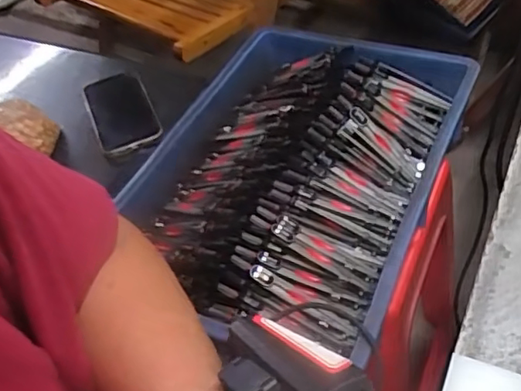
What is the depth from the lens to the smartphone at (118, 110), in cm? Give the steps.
Edge pixels: (110, 76), (134, 149)
Actual size across the line of sight ≈ 9.5 cm
Size in pixels = √((134 − 110)² + (149 − 76)²) = 77 px
Focal length ≈ 590 px
Distance from the camera = focal length × actual size ÷ size in pixels = 590 × 9.5 ÷ 77 = 72.8 cm
